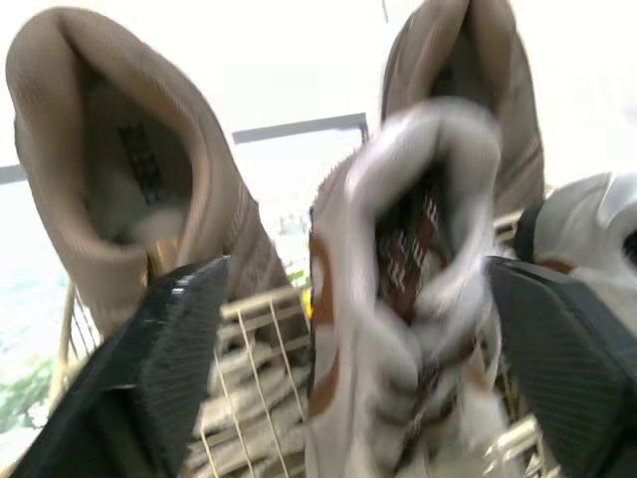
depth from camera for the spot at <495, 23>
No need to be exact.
around 0.17m
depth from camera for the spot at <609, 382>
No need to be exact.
around 0.06m
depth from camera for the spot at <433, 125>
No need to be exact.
around 0.10m
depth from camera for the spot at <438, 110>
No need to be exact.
around 0.10m
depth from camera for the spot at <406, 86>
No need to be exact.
around 0.17m
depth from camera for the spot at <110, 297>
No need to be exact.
around 0.14m
